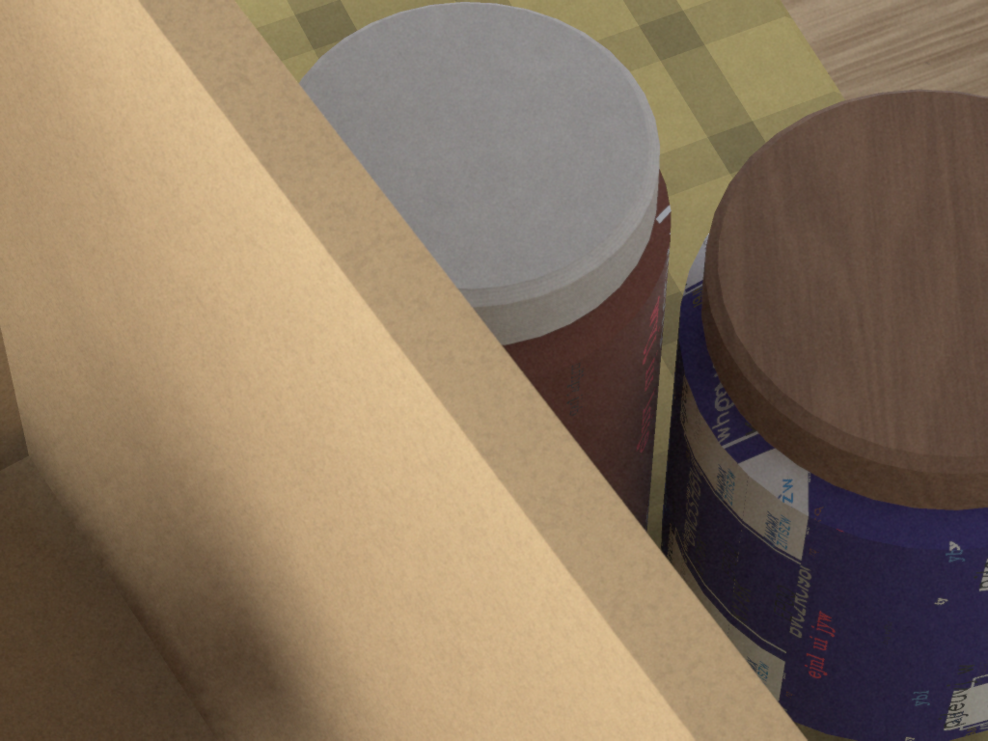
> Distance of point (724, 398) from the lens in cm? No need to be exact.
54 cm or so.
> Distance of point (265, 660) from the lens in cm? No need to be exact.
52 cm or so.
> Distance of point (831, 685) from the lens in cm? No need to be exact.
57 cm or so.
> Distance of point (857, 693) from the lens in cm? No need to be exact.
57 cm or so.
